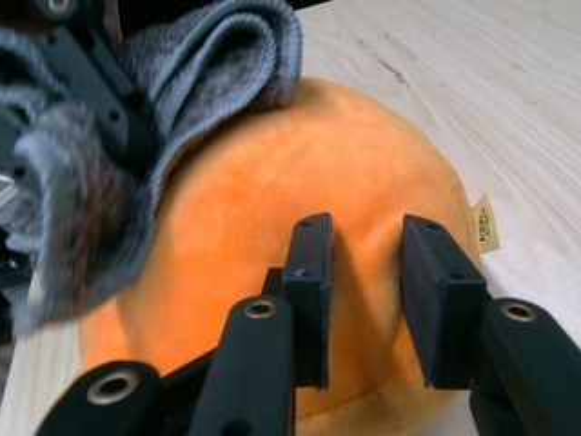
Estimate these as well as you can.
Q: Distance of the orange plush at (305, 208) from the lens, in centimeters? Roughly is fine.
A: 10 centimeters.
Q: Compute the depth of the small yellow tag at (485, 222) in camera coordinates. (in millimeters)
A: 190 millimeters.
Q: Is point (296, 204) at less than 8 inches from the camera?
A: Yes.
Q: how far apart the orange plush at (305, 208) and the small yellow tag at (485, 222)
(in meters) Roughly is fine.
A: 0.13 meters.
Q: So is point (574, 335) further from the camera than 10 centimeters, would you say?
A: Yes.
